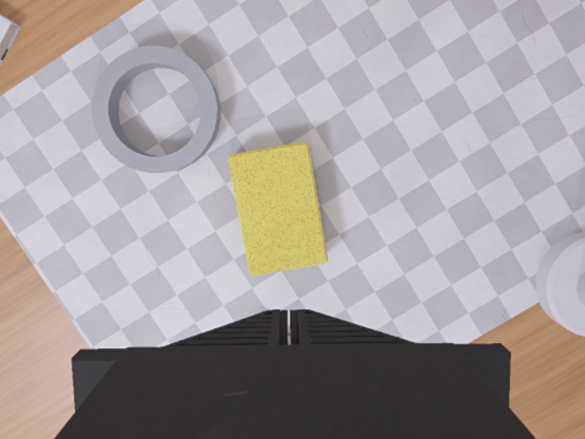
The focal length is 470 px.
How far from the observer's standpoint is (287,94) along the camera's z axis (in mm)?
398

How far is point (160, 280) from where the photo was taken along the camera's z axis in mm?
420

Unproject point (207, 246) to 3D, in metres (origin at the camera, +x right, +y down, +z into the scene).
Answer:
(-0.076, 0.024, 0.417)

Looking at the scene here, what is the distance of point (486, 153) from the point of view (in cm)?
40.8

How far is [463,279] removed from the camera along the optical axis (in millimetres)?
425

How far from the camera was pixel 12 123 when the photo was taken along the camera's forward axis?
0.40m

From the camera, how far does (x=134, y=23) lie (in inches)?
15.23

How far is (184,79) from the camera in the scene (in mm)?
394

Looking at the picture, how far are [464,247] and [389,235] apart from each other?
0.07 m

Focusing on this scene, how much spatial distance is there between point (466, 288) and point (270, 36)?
0.924 ft

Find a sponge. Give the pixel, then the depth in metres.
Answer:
[278, 208], 0.382 metres

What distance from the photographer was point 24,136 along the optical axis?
1.310ft

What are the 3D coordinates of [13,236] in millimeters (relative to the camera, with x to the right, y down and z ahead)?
(-251, 15, 413)
